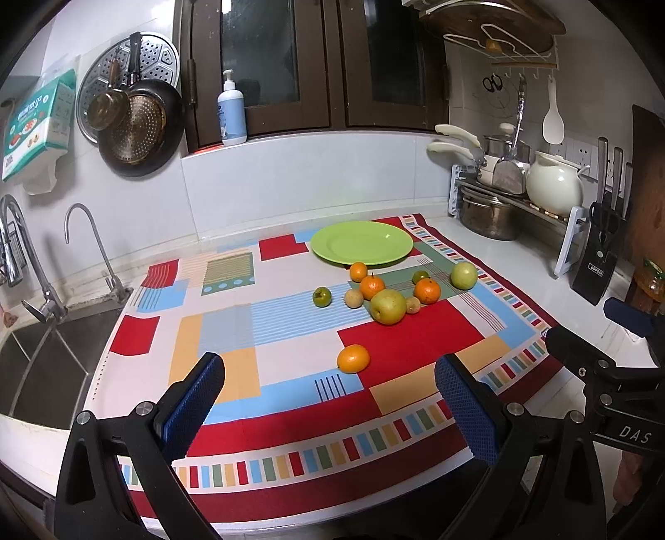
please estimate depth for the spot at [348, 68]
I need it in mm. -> 490
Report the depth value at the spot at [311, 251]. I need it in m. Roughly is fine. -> 0.55
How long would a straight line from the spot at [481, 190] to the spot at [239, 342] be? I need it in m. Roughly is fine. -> 0.65
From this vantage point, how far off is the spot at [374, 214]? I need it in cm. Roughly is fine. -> 65
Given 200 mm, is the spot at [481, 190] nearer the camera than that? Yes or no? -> no
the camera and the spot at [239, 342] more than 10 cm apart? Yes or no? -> yes
